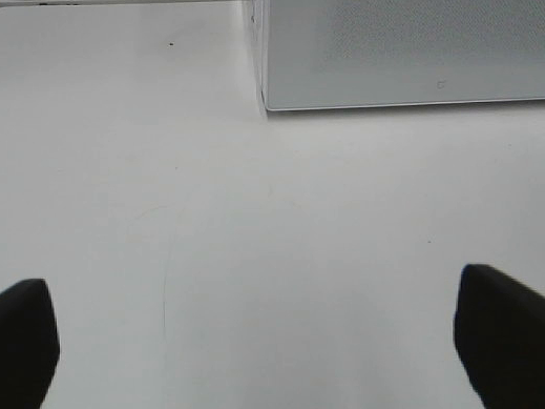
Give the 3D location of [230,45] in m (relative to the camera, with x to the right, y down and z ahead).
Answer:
(-0.051, -0.192, 0.624)

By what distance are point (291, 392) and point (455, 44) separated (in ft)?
1.12

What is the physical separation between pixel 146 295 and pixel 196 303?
0.04 meters

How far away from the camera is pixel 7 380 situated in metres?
0.10

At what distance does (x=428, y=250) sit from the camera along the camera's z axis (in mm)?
432

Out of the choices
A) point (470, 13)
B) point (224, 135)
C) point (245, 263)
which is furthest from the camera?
point (224, 135)

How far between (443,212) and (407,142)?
0.09m

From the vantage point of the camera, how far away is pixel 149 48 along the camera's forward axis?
618 millimetres

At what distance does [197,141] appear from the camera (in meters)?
0.51

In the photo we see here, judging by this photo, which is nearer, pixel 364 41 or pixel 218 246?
pixel 218 246

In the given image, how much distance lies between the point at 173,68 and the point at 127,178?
0.17 m

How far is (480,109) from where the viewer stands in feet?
1.80

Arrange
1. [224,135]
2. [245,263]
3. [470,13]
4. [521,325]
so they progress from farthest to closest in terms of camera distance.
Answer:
[224,135], [470,13], [245,263], [521,325]

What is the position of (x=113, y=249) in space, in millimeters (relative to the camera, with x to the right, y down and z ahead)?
(-132, 37, 428)

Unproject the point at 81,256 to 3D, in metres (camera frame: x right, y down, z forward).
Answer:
(-0.157, 0.042, 0.423)

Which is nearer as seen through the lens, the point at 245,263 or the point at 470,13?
the point at 245,263

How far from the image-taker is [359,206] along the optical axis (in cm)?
46.1

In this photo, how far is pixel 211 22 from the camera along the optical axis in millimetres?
657

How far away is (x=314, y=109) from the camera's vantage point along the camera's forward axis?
53.2 centimetres

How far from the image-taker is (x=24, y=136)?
51.6cm

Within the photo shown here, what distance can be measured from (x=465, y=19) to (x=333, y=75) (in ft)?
0.41

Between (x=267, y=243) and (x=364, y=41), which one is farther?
(x=364, y=41)

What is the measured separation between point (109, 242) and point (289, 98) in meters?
0.22
